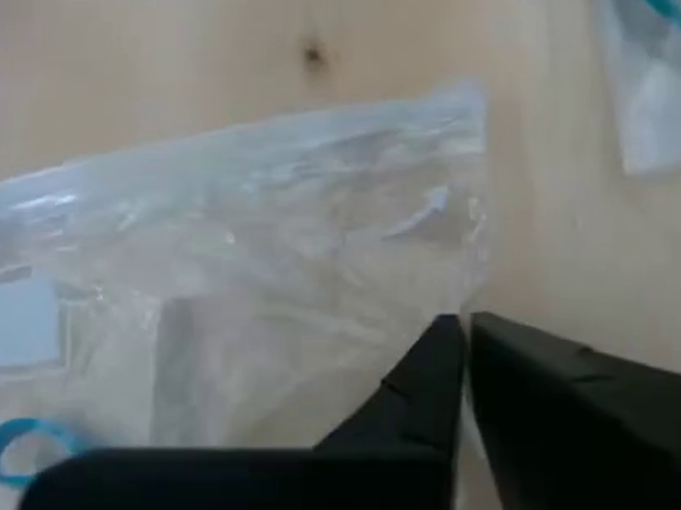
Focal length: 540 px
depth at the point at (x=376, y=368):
11 cm
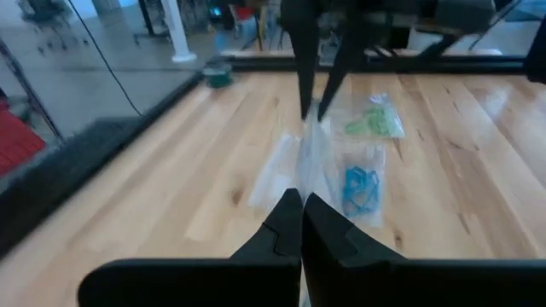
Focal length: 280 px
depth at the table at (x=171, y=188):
37 cm
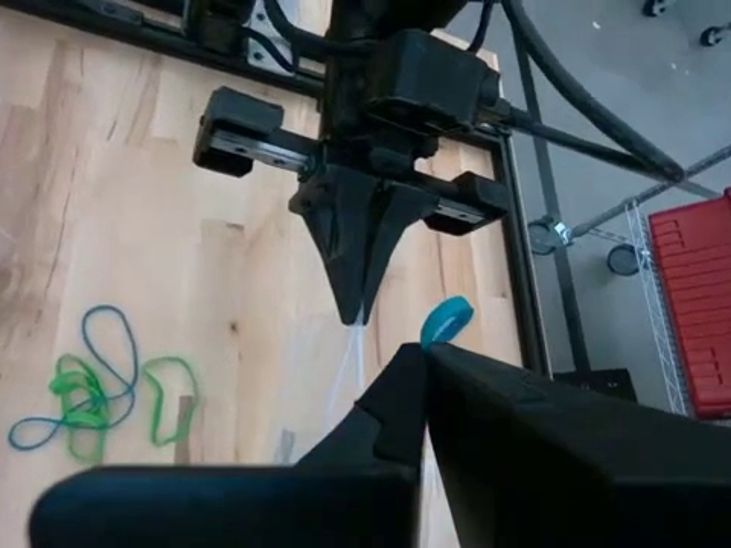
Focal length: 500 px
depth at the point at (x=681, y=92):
268 cm
